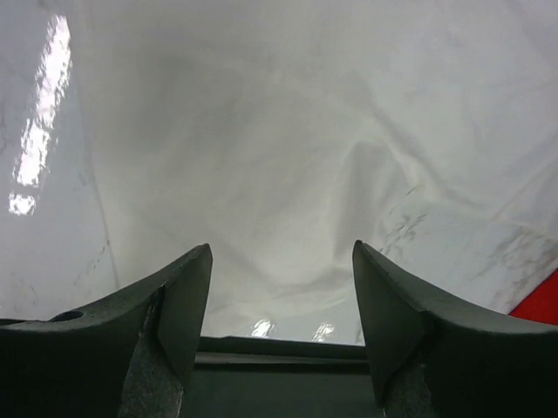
Looking at the point at 23,165 and the point at 168,365, the camera sits closer to the point at 168,365.
The z-distance from the camera to the point at 507,166 is 32.5 centimetres.
Measured from the camera, the point at 226,79 is 19.5 centimetres away.
As far as I can tell, the point at 416,235 is 31.3 centimetres from the camera.
The real-world distance between the point at 168,365 and the point at 416,235 is approximately 26.8 centimetres.
Of the point at 395,284 and the point at 355,360, the one sitting further away is the point at 355,360.
As the crow flies, the point at 395,284 to the point at 355,360 is 29.8 centimetres.
